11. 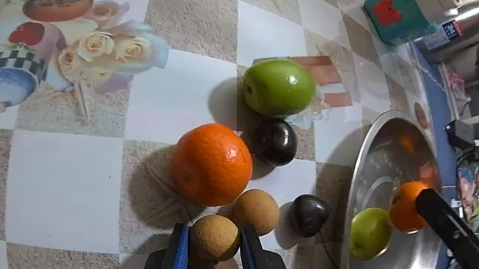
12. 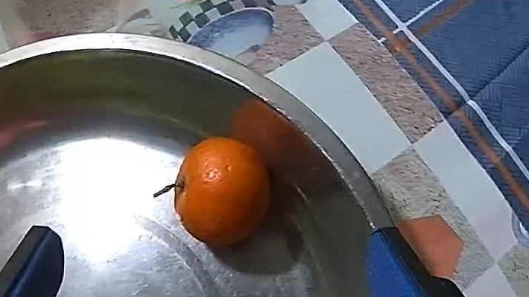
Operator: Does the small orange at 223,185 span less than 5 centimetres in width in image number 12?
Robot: Yes
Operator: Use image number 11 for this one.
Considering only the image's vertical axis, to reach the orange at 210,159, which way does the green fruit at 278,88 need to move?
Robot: Down
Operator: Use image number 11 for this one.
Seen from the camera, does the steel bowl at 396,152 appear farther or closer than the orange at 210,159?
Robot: Farther
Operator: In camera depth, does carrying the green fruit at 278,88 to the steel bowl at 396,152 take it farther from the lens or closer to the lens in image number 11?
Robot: Farther
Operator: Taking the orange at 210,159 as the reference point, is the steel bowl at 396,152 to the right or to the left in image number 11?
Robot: Right
